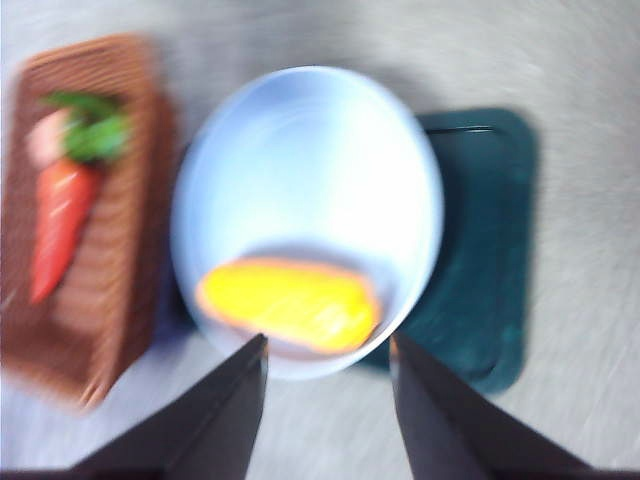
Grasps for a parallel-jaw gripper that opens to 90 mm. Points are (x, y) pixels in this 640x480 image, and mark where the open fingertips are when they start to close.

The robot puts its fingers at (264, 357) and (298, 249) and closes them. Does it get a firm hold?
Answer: Yes

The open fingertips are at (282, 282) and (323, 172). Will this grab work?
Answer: No

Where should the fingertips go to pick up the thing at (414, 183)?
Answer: [[253, 355], [294, 245]]

